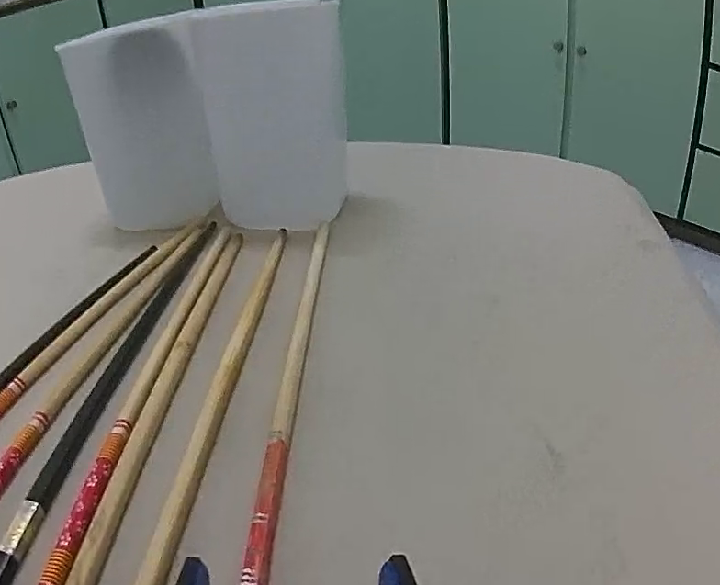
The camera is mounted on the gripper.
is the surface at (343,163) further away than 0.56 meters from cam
No
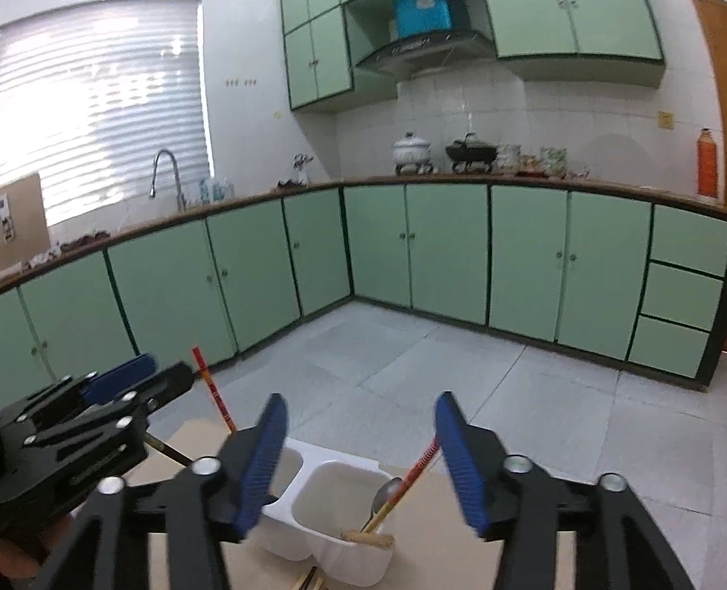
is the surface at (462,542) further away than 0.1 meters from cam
Yes
